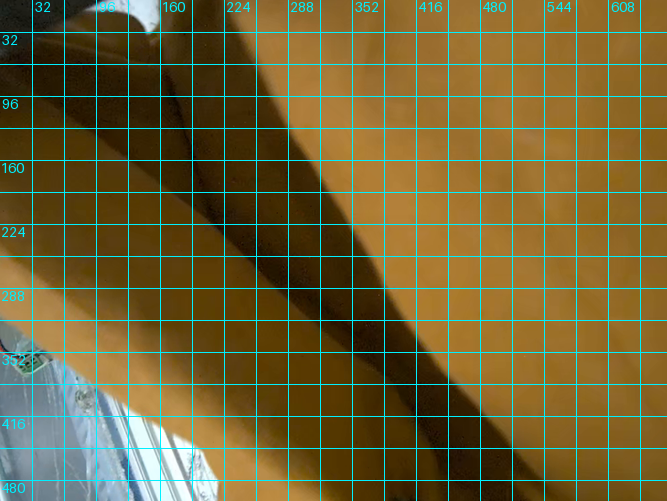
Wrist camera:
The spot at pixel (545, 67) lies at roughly 60 mm from the camera.
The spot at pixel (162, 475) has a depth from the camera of 248 mm.
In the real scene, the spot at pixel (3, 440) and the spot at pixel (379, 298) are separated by 634 mm, point to point.
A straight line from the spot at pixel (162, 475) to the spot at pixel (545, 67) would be 261 mm long.
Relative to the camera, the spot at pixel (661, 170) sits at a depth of 55 mm.
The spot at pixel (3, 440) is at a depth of 560 mm.
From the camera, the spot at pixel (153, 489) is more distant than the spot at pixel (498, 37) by 196 mm.
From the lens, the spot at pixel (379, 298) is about 101 mm away.
